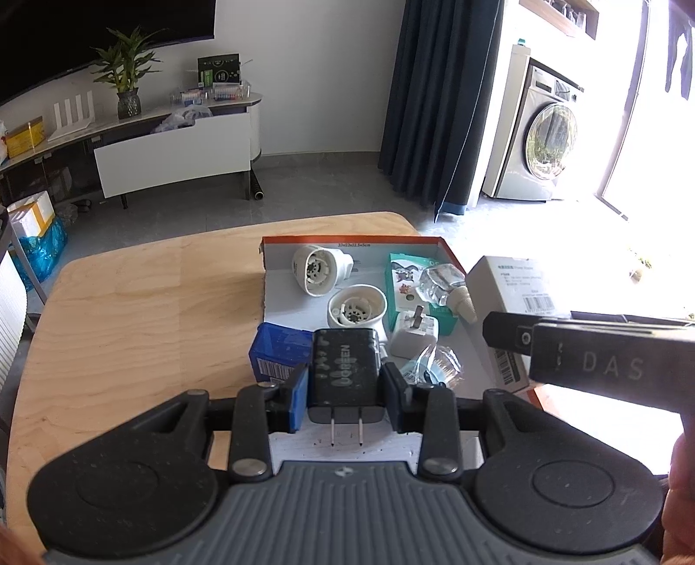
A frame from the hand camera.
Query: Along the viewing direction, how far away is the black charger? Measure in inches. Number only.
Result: 6
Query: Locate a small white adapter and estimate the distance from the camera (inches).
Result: [415, 337], 11 inches
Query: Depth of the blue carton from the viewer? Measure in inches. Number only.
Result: 9
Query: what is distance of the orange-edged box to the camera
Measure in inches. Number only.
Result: 15
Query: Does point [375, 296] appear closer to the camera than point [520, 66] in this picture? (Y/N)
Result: Y
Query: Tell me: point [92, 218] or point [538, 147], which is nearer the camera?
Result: point [92, 218]
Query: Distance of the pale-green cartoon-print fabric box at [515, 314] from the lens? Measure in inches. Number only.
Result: No pale-green cartoon-print fabric box in view
